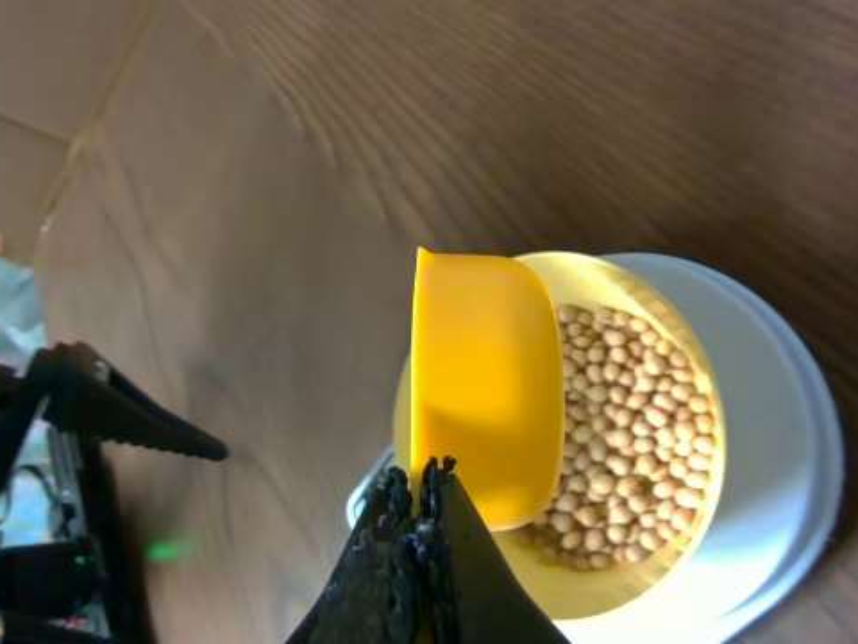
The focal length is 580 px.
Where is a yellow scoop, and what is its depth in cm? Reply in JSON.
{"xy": [487, 374], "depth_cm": 10.9}
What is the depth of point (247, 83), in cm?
53.5
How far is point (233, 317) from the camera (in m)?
0.475
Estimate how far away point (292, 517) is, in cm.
38.3
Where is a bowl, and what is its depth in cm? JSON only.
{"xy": [587, 283], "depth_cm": 20.2}
